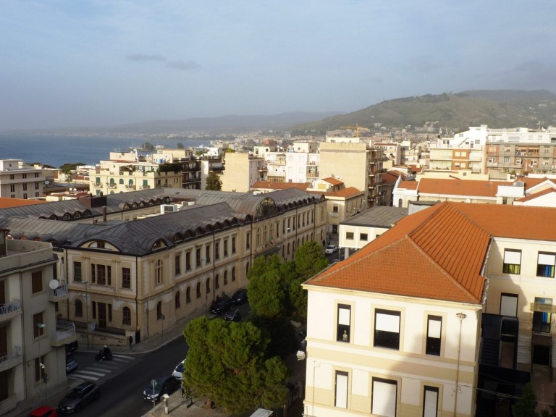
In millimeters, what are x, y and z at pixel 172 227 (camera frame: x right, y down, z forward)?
(-8663, 1581, 45792)

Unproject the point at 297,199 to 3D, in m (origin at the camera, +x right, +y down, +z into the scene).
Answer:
(2.44, -1.15, 71.00)

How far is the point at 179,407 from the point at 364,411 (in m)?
11.4

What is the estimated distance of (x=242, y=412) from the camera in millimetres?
27486

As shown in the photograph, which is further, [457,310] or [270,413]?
[270,413]

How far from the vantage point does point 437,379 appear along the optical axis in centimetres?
2134

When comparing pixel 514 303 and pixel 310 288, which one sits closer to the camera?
pixel 310 288

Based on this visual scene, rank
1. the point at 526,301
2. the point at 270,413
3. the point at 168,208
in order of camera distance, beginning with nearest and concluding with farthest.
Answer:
the point at 270,413 < the point at 526,301 < the point at 168,208

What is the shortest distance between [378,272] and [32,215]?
40.6m

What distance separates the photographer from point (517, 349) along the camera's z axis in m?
33.0

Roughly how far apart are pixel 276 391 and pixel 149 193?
48.4 meters

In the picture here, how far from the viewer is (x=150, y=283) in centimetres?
4067

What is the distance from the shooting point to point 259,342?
26.8 metres

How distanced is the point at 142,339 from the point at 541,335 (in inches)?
1049

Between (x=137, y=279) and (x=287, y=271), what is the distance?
10.7 meters

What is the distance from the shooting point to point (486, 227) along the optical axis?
35483 millimetres

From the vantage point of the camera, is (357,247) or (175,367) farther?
(357,247)

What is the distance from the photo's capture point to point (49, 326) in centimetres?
3134

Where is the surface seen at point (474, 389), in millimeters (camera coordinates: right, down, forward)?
(7467, 6864, 21146)

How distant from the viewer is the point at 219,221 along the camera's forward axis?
51350mm

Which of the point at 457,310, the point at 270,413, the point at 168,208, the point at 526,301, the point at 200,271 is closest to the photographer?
the point at 457,310

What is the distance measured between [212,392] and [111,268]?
57.6 ft

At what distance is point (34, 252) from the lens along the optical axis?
98.3ft
